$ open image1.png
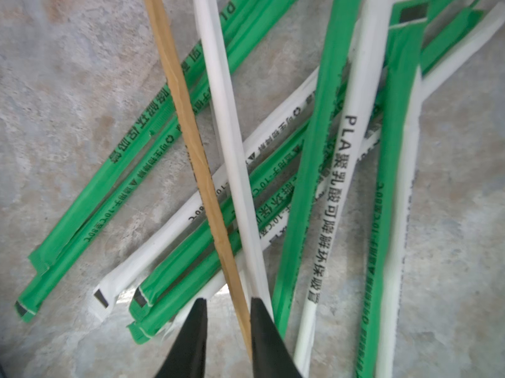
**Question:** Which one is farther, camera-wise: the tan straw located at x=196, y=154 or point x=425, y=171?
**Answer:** point x=425, y=171

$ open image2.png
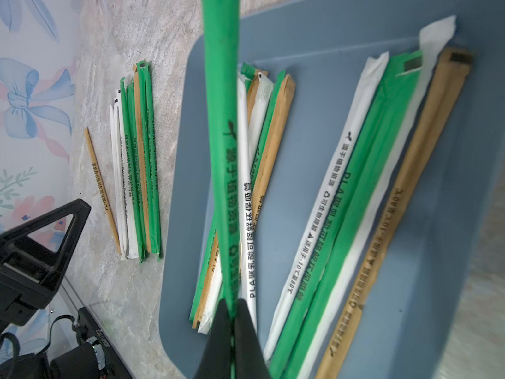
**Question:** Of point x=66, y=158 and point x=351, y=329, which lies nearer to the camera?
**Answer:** point x=351, y=329

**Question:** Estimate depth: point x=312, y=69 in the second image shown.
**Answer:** 16.0 centimeters

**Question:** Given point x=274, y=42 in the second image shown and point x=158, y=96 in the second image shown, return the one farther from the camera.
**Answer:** point x=158, y=96 in the second image shown

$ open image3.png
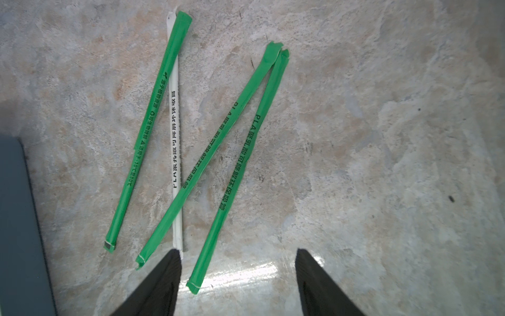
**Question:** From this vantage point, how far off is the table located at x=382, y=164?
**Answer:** 15.5 centimeters

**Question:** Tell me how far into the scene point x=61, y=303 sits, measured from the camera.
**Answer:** 19.3 centimeters

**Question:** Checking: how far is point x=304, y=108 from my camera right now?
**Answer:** 16.6 centimeters

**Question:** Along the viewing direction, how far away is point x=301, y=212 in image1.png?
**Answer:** 10.7 centimeters

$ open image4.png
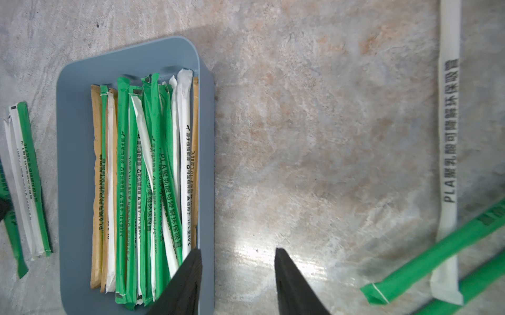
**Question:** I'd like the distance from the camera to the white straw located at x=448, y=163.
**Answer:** 12.4 centimeters

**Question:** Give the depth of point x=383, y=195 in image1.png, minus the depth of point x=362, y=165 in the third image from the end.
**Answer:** -2.9 centimeters

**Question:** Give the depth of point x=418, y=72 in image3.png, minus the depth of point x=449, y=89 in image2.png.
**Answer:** 3.6 centimeters

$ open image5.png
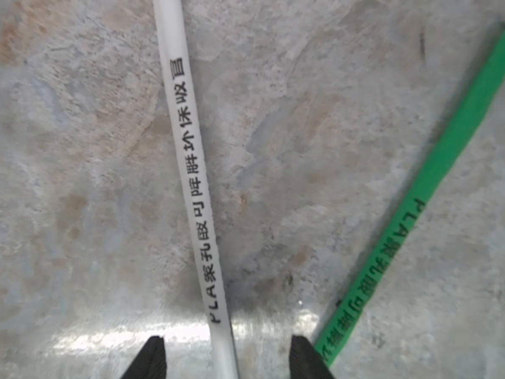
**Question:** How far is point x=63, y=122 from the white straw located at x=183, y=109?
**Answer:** 4.6 centimeters

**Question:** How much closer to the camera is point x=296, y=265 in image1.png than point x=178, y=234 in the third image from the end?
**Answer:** 6.0 centimeters

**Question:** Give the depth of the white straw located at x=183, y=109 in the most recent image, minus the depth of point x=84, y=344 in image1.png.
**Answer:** -2.9 centimeters

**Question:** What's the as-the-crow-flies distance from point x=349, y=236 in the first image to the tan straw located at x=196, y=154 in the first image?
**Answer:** 9.6 centimeters

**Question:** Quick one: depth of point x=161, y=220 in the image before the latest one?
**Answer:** 18.1 centimeters

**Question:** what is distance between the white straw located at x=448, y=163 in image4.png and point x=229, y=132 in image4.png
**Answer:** 16.9 centimeters

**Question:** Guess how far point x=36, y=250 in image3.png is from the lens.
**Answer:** 19.0 centimeters

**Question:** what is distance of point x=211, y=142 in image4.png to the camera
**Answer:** 17.2 centimeters

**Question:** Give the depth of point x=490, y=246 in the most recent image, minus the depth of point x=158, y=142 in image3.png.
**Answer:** -6.9 centimeters

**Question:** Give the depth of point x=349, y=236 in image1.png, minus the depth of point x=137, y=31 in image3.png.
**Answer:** -6.5 centimeters

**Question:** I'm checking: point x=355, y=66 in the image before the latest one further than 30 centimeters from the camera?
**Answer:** no

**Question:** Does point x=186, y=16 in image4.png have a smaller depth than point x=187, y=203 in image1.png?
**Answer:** no

